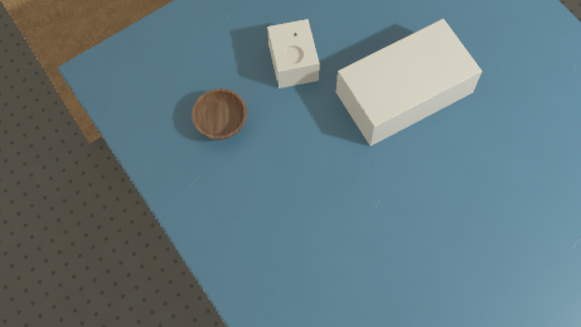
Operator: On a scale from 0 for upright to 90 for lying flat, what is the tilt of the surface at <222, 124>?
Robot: 90°
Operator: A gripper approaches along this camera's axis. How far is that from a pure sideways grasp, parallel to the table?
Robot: 69°
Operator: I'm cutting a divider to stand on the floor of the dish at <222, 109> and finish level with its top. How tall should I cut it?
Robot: 1.7 cm
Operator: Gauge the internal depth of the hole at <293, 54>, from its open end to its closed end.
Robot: 0.6 cm
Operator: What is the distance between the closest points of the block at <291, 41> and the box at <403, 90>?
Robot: 2.8 cm
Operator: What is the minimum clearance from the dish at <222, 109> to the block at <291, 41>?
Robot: 5.1 cm
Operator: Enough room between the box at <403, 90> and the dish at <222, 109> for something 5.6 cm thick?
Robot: yes
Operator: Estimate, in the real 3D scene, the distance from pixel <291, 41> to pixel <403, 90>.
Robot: 15.4 cm
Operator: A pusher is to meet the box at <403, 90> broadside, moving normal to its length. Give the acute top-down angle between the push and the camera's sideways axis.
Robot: 63°
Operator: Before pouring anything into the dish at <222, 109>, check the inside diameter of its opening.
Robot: 6.0 cm
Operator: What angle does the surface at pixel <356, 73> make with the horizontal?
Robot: 0°
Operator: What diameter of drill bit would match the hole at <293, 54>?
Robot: 2.6 cm
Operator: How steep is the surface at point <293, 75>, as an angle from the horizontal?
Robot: 89°
